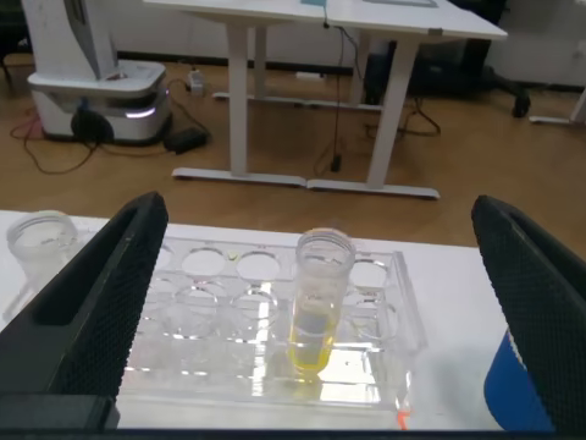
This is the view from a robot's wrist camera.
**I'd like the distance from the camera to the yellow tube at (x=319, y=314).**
22.8 cm from the camera.

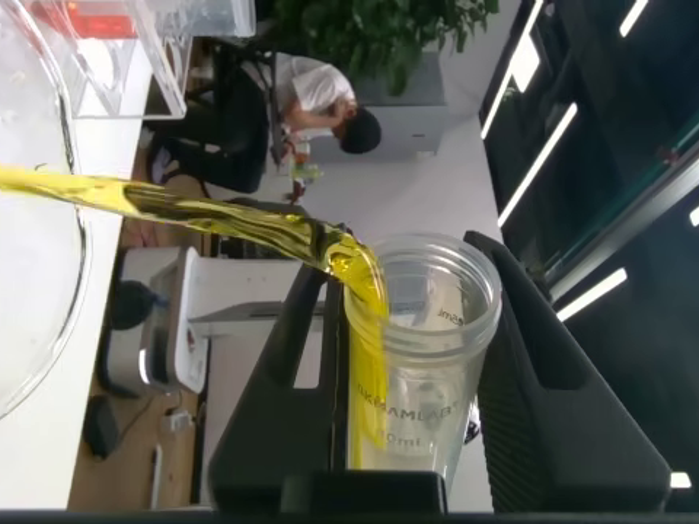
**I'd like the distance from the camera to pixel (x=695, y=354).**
342.5 cm from the camera.

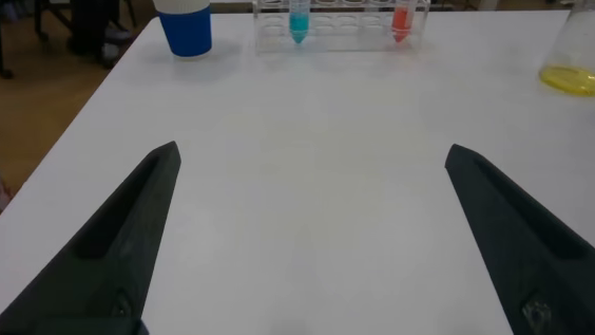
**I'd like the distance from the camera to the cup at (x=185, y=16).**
42.7 cm from the camera.

